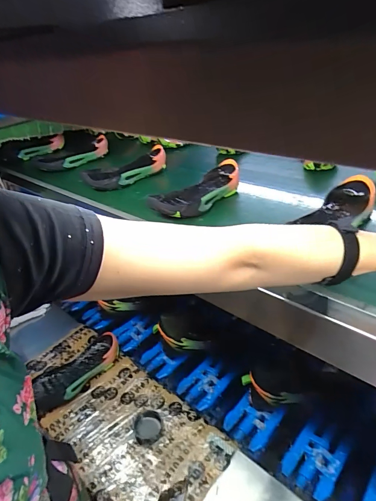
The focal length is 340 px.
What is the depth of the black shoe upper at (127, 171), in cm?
92.4
